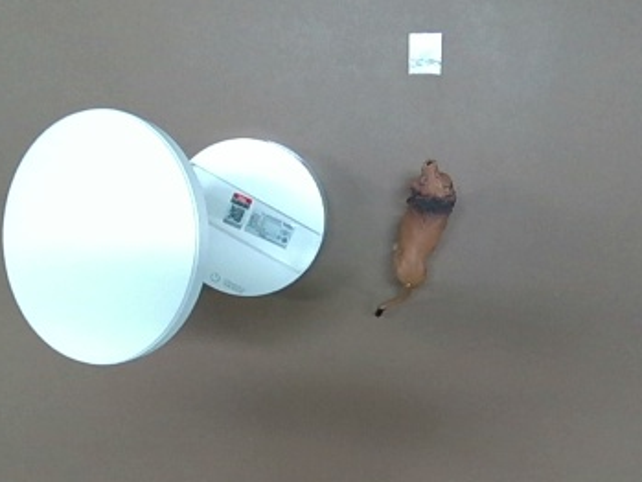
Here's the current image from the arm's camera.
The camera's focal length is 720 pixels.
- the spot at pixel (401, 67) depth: 545 mm.
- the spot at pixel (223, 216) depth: 540 mm.
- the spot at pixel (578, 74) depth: 536 mm.
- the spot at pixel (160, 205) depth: 317 mm.
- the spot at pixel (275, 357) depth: 583 mm.
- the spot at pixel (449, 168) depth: 554 mm.
